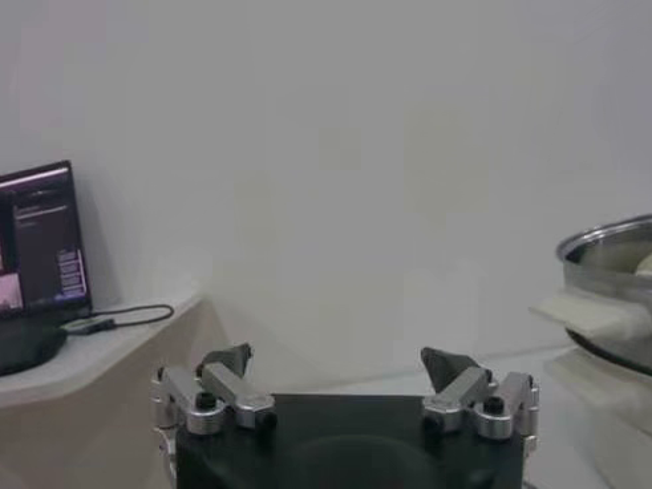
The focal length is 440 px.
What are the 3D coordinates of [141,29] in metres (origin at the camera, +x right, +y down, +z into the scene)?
(-0.297, -0.344, 0.700)

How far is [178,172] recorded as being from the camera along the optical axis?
71.7 cm

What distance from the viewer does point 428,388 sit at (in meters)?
0.66

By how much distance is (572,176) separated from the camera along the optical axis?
0.68 metres

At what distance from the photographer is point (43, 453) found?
77.4 cm

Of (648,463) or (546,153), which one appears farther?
(546,153)

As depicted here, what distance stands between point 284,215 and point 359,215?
4.73 inches

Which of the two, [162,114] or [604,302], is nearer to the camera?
[604,302]

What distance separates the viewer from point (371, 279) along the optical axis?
71.3 centimetres

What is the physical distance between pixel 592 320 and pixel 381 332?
432 mm

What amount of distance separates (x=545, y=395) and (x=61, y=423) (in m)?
0.80

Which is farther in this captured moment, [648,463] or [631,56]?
[631,56]

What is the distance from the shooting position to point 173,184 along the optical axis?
2.360 feet

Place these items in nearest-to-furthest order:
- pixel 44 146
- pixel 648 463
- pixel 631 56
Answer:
pixel 648 463 < pixel 631 56 < pixel 44 146

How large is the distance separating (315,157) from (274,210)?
0.11m

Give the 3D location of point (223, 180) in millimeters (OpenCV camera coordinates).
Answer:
(-167, -105, 713)

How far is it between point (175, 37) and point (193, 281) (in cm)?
39.2

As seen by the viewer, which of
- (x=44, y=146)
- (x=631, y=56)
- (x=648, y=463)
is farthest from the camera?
(x=44, y=146)

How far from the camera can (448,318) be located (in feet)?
2.34

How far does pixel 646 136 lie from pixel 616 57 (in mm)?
124

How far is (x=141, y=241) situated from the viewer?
2.400 feet

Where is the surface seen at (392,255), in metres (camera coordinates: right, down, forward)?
(0.106, 0.018, 0.708)

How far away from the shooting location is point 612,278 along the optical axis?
31.9 cm
